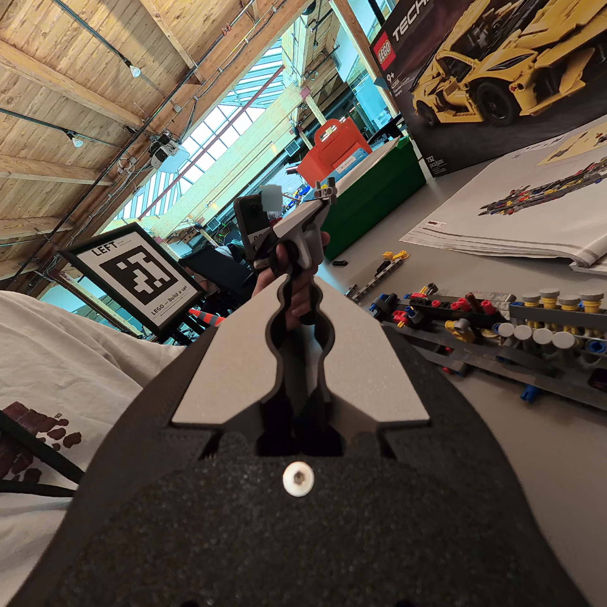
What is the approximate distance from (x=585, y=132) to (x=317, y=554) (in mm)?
449

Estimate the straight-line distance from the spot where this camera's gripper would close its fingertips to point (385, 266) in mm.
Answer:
250

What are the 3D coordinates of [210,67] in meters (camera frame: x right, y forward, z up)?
(-1.458, 4.001, 3.713)

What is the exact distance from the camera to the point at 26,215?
157.43 inches

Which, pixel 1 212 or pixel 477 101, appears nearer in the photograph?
pixel 477 101

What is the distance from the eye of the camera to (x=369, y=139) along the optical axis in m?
1.450

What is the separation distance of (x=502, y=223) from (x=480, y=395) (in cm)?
19.8

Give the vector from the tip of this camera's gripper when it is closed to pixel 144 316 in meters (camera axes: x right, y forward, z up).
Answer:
(-0.436, 0.549, -0.052)

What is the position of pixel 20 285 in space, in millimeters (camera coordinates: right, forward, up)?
(-5507, 4954, 360)

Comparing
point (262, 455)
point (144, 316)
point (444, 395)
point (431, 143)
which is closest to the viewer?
point (444, 395)

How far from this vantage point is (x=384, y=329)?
94mm

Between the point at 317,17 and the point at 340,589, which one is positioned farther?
the point at 317,17

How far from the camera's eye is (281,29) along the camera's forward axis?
4042 millimetres

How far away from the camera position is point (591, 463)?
10.9cm

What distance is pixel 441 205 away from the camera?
410 mm

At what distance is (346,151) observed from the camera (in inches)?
53.38

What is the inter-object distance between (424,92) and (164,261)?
79.9cm

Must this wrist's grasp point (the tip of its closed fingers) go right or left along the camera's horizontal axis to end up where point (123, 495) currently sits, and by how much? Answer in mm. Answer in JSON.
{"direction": "left", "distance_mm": 35}

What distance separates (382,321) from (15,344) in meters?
0.413

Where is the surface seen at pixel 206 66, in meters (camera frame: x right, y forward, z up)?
(-1.528, 4.015, 3.741)

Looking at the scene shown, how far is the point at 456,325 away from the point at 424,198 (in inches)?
15.56

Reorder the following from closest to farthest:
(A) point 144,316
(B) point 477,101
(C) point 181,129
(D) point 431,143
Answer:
(B) point 477,101 < (D) point 431,143 < (A) point 144,316 < (C) point 181,129

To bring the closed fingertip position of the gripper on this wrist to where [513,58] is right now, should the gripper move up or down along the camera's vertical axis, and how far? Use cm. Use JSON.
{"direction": "up", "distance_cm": 27.9}

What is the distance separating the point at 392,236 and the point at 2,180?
503.7cm

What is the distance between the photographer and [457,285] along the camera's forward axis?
249 millimetres

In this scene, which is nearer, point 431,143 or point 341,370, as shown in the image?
point 341,370

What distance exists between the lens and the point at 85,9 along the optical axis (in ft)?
8.225
